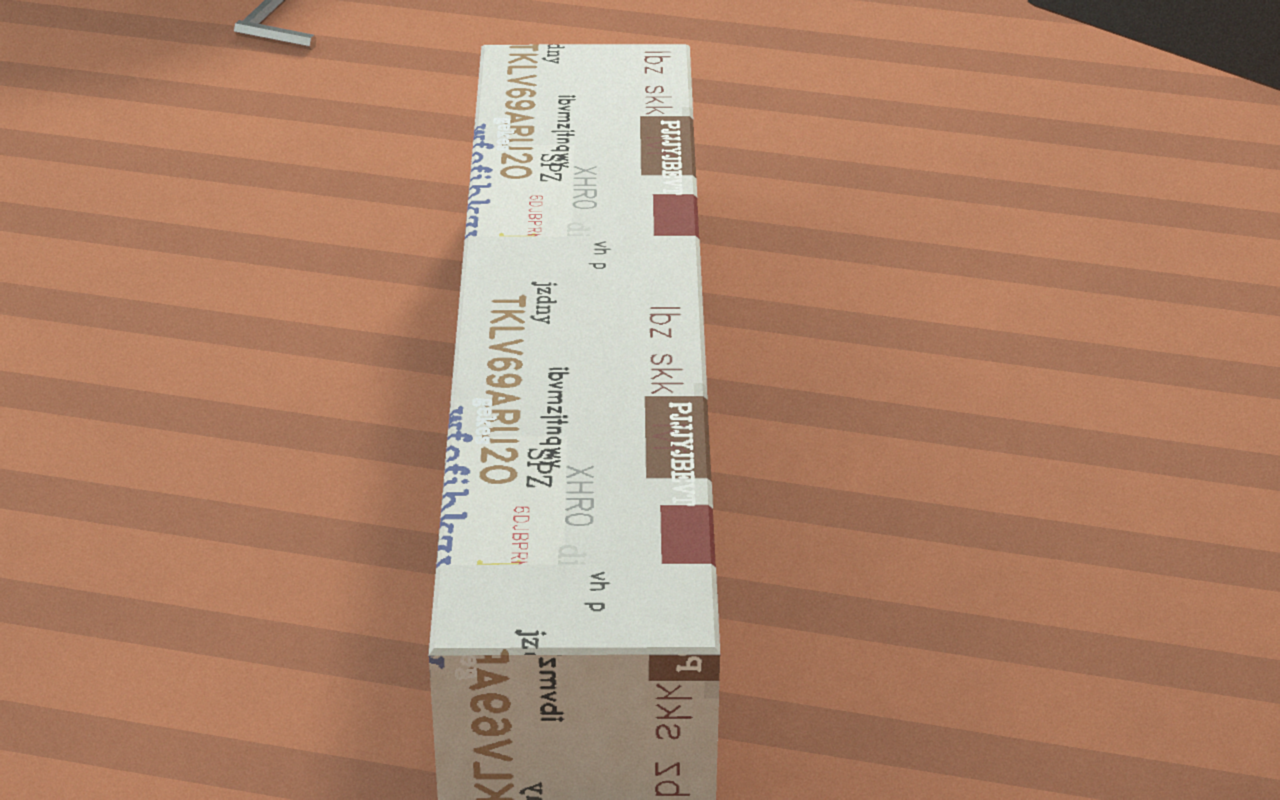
How far off is the point at <579, 683> from the box near <578, 443>?
A) 1.5 inches
B) 2.1 inches
Answer: B) 2.1 inches
How far off is the point at <1173, 81> from the point at <1268, 17>?
A) 3.1 inches
B) 33.2 inches
C) 6.9 inches
D) 15.1 inches
Answer: C) 6.9 inches
How far off is the point at <1085, 6> from the point at <1106, 99>?
A) 5.8 inches
B) 3.0 inches
C) 11.1 inches
Answer: A) 5.8 inches
How far off is the point at <642, 443> from the point at <584, 543>?
A) 1.1 inches
B) 0.5 inches
Answer: A) 1.1 inches
Tell me: the box near <578, 443> or the point at <1106, 99>, which is nearer the camera?
A) the box near <578, 443>
B) the point at <1106, 99>
Answer: A) the box near <578, 443>
What distance is the point at <1085, 6> from the camera at?
A) 9.5 inches
B) 17.9 inches
C) 5.1 inches
Answer: B) 17.9 inches
